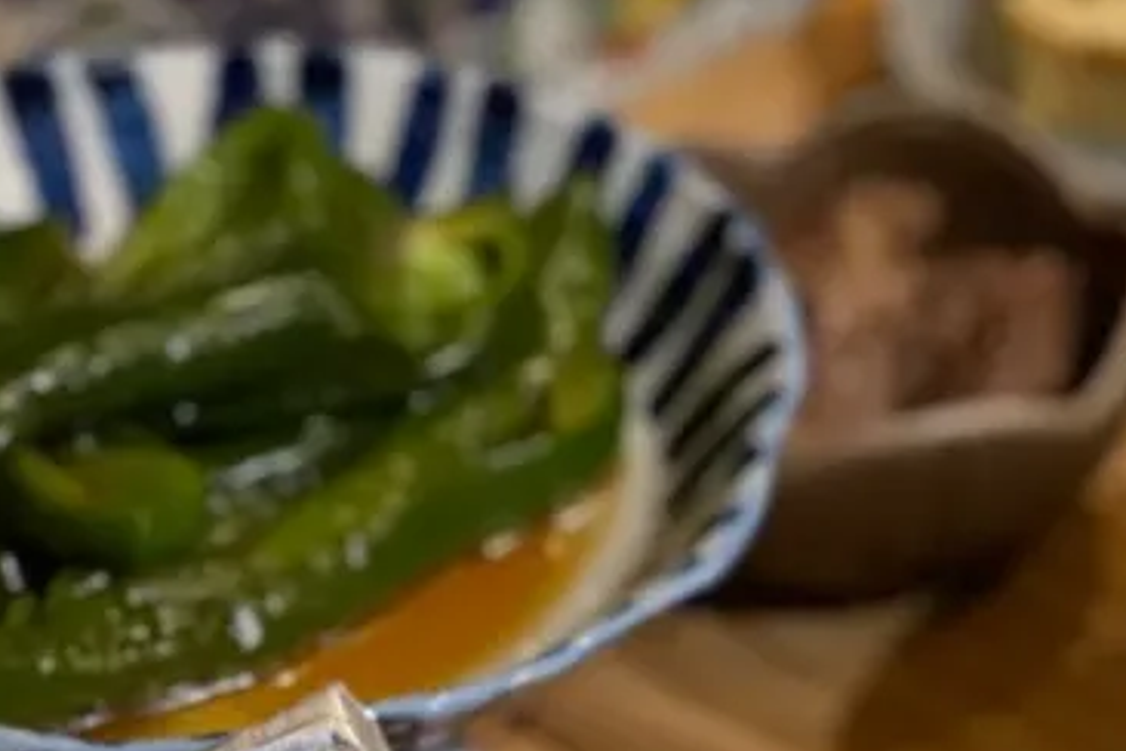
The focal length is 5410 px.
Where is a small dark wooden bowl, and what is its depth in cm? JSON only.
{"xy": [952, 447], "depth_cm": 56.7}
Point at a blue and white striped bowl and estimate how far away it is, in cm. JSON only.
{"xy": [93, 176], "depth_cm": 58.1}
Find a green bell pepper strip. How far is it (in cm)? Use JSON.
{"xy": [253, 577], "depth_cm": 53.4}
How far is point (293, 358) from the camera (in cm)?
54.8
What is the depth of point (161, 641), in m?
0.528
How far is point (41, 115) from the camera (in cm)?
57.9
